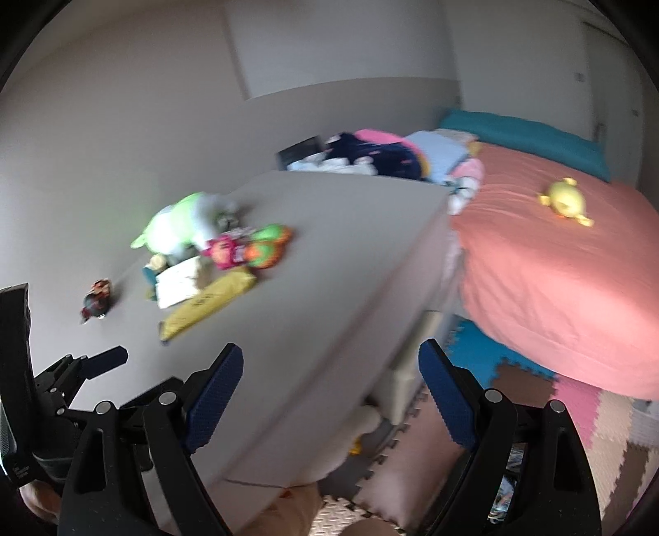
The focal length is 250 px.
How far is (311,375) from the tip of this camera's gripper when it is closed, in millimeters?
79

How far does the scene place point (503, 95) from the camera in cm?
158.4

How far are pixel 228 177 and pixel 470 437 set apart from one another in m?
0.660

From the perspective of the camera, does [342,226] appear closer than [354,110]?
Yes

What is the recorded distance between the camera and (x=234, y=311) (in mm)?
263

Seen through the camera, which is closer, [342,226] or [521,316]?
[342,226]

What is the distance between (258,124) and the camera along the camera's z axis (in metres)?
0.566

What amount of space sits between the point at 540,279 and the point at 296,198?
717 mm

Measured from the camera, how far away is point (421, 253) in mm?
315

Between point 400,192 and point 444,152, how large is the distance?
2.217 feet

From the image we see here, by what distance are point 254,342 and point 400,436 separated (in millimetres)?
755

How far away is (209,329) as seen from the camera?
25.1cm

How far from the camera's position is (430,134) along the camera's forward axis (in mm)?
943

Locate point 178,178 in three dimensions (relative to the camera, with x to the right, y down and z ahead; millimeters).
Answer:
(-341, -225, 467)

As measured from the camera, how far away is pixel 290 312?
246 millimetres

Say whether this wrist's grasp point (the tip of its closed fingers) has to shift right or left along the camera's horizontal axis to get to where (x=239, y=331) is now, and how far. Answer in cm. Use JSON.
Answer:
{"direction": "left", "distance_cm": 9.1}

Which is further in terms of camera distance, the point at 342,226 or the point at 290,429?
the point at 342,226

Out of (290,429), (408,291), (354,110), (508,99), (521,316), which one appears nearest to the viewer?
(290,429)

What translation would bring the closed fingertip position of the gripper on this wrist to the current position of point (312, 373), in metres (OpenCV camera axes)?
(-0.015, 0.040, 0.065)

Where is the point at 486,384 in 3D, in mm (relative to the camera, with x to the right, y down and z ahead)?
(591, 399, 759)

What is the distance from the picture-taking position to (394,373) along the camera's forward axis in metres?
0.491

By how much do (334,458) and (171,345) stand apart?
1.982 feet

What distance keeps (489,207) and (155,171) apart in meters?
1.026

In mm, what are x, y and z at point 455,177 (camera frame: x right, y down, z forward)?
(467, -371, 800)

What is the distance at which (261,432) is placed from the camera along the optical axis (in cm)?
16.2

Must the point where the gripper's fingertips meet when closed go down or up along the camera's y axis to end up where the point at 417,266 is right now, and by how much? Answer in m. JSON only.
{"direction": "up", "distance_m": 0.052}

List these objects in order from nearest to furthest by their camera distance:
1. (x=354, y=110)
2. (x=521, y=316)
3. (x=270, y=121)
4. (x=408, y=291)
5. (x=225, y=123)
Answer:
(x=408, y=291) → (x=225, y=123) → (x=270, y=121) → (x=521, y=316) → (x=354, y=110)
